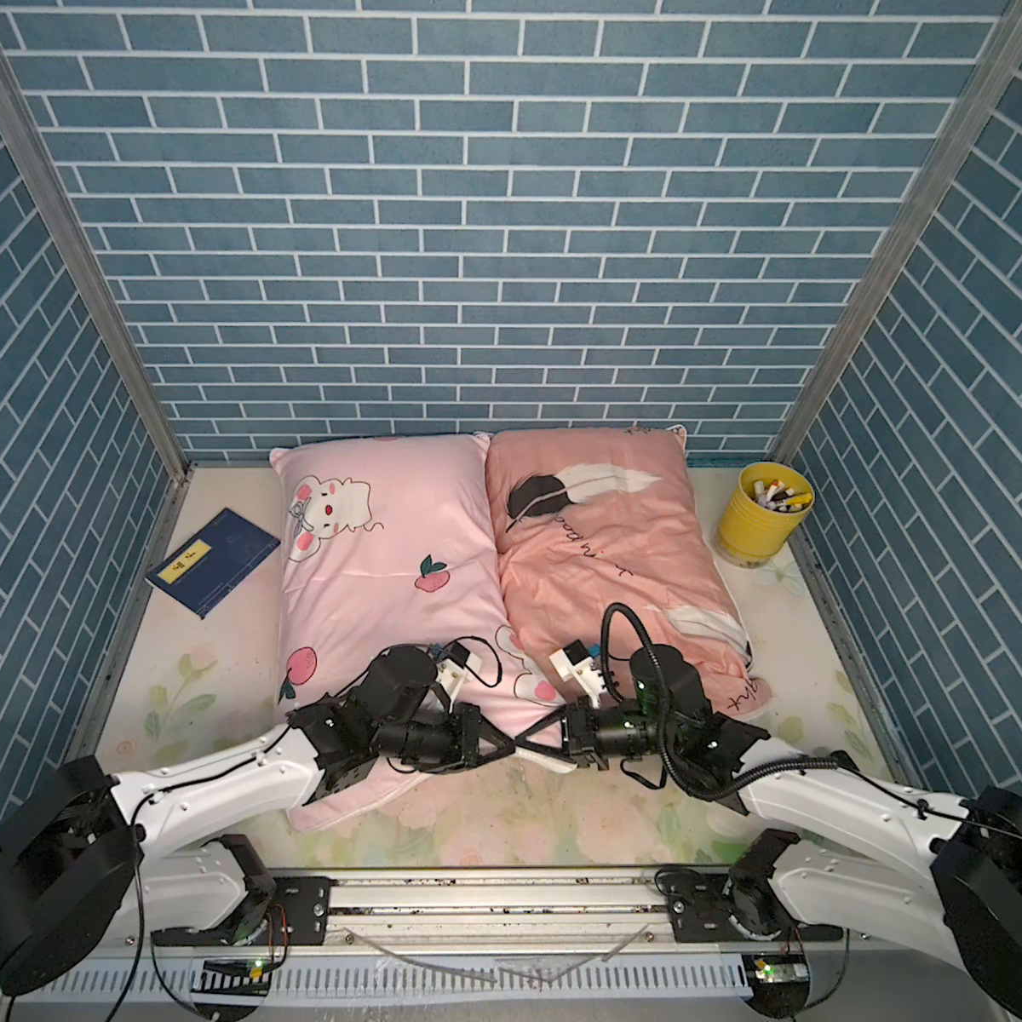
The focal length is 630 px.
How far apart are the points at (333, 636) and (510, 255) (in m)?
0.613
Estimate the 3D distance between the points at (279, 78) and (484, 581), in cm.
69.8
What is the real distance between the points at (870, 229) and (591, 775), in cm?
88.5
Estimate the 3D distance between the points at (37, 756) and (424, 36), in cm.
103.9
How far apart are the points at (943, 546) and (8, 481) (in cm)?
123.5
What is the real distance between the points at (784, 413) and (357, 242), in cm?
83.7
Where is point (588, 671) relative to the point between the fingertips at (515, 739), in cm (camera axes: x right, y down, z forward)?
9.2, -8.1, 1.1
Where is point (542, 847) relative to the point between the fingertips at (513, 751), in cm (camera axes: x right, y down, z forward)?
4.2, 13.9, 4.4
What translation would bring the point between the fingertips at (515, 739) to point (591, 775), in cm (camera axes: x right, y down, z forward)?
11.4, 8.3, 9.7
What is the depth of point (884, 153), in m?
0.838
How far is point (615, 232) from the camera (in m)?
0.917
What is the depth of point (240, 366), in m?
1.093
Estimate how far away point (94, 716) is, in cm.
95.7
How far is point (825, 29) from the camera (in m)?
0.733
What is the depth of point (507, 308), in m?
1.009
